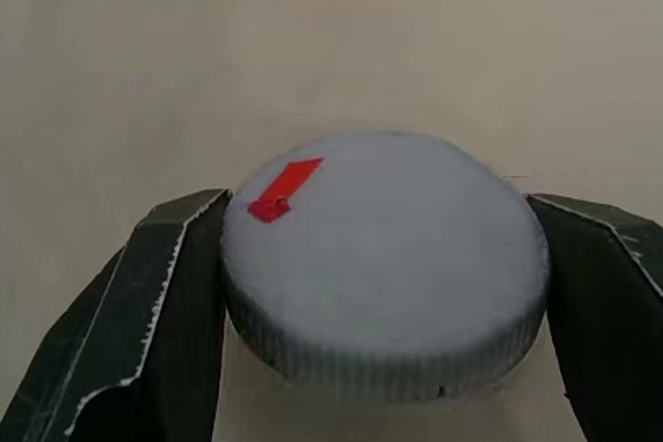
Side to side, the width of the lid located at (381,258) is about 4.4 cm.
